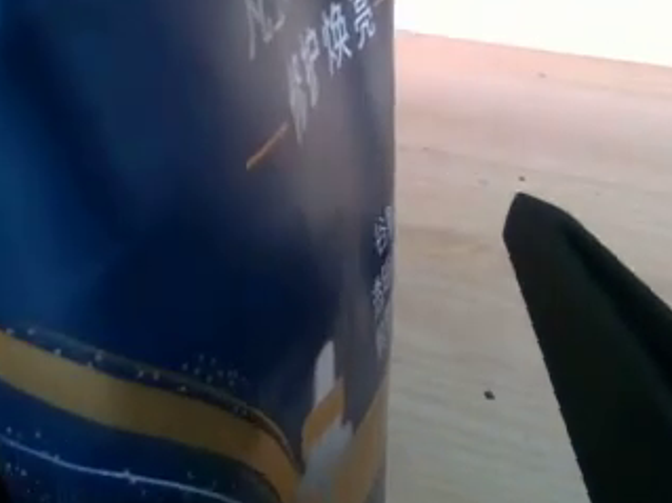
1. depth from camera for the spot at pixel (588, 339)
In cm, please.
9.9 cm
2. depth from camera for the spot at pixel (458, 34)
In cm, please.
37.7 cm
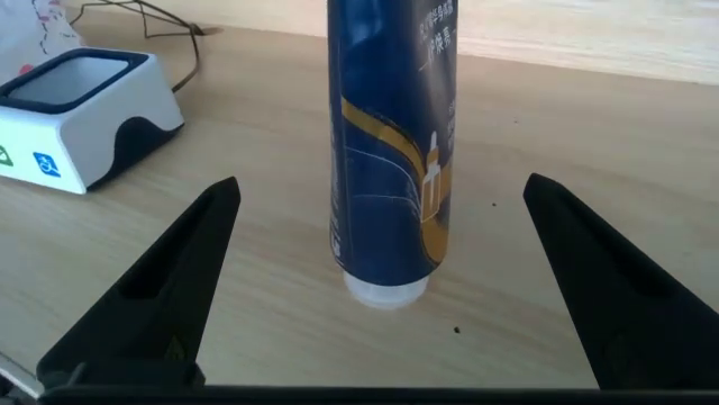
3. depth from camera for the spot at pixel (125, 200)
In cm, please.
25.1 cm
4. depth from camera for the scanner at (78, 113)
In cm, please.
24.3 cm
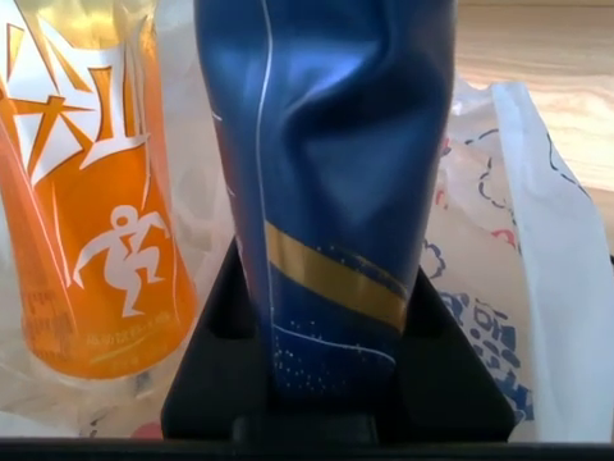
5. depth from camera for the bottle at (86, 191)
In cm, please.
11.9 cm
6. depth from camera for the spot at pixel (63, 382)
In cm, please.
14.4 cm
